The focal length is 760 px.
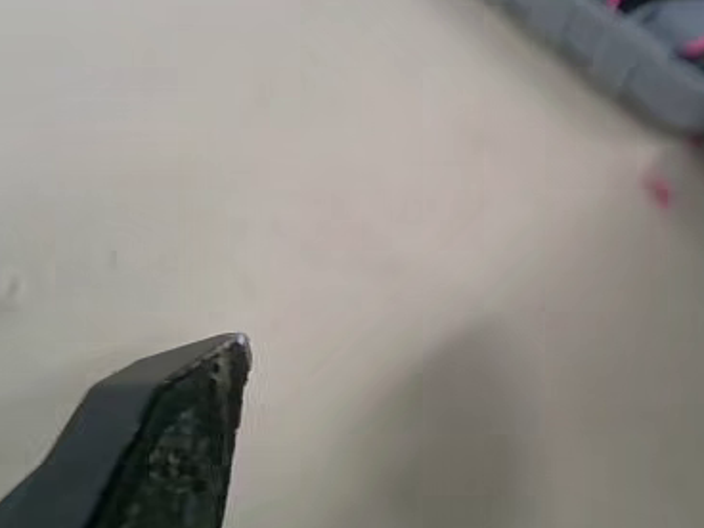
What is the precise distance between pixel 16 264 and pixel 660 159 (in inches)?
5.90

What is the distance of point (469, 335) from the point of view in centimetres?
14.4

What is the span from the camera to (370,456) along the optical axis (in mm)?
126

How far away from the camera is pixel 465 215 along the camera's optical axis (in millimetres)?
165

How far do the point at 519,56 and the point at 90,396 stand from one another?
0.16 m

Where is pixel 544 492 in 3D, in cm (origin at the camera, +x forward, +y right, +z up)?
(12.5, 3.3, -4.0)

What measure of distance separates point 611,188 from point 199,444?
0.424 feet

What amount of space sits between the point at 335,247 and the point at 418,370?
1.27 inches

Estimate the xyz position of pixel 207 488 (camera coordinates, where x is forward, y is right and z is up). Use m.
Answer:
(0.083, -0.016, -0.025)

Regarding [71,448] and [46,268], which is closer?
[71,448]

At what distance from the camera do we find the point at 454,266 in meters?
0.15

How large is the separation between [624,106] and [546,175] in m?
0.04

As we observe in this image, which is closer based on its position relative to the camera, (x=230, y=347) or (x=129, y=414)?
(x=129, y=414)

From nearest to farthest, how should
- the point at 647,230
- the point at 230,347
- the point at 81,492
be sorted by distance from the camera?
the point at 81,492 < the point at 230,347 < the point at 647,230

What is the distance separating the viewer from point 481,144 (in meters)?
0.18

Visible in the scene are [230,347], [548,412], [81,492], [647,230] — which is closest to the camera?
[81,492]

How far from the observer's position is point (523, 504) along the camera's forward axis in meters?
0.12

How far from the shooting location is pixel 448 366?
13.9 centimetres

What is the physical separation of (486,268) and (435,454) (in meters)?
0.04

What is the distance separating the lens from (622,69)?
19.5 cm

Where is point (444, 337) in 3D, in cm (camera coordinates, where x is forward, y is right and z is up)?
(14.3, 1.8, -1.4)

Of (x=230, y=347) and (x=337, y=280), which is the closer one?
(x=230, y=347)

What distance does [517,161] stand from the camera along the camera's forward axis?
17.8 centimetres
